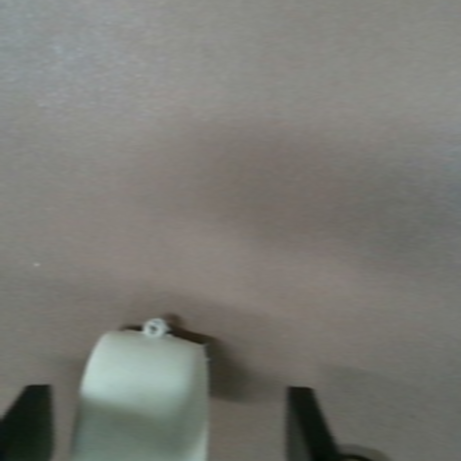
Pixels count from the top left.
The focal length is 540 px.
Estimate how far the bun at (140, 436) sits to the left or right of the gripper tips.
0.005 m to the left
